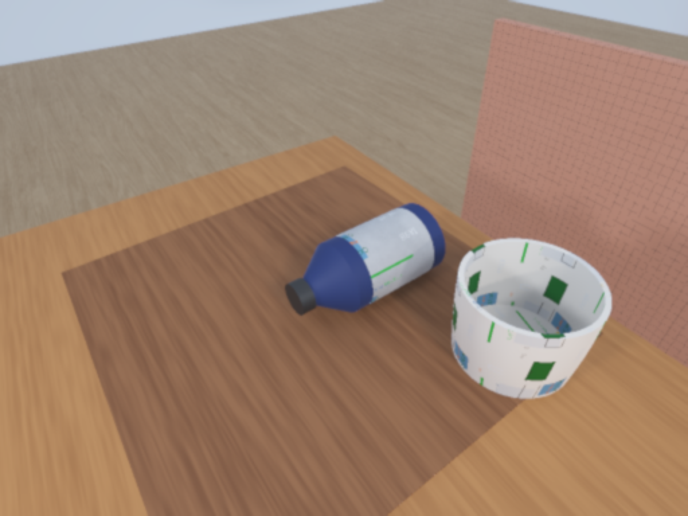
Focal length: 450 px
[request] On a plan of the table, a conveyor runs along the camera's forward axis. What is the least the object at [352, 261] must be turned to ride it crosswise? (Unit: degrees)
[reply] 36
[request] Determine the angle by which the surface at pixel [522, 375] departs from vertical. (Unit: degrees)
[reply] 4
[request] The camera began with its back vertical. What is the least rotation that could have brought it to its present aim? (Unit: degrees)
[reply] 40
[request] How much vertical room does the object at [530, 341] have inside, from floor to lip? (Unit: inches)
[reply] 2.8
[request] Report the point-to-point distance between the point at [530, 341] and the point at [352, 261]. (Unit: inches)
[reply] 5.9
